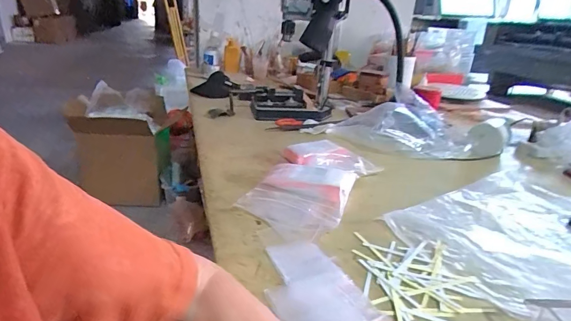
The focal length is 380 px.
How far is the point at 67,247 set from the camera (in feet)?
0.77

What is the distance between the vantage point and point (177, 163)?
7.524 ft

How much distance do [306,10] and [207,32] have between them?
0.89 metres

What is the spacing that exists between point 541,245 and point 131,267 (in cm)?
58.5

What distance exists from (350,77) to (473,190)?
925mm

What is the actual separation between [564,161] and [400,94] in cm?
42.8

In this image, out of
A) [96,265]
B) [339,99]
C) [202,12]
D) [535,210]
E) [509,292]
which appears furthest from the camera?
[202,12]

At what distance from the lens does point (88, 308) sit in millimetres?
247

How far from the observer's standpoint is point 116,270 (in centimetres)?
25.0

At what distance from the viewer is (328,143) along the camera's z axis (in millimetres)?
883

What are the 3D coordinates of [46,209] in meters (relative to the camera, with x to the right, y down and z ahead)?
(-0.141, 0.029, 0.226)

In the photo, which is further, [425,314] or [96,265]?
[425,314]

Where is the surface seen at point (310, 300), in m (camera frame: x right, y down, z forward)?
(0.029, 0.159, 0.433)

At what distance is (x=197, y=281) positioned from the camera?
0.30 m

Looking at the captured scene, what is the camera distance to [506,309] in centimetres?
45.4

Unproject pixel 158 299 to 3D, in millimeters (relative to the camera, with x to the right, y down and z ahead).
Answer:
(-89, 98, 267)

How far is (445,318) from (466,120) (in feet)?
3.38

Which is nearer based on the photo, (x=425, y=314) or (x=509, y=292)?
(x=425, y=314)

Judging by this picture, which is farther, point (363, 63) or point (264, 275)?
point (363, 63)

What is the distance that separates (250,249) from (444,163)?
1.896 feet

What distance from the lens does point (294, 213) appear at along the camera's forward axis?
1.956 ft

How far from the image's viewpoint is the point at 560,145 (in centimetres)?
95.9

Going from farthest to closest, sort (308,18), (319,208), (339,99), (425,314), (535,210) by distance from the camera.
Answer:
1. (339,99)
2. (308,18)
3. (535,210)
4. (319,208)
5. (425,314)
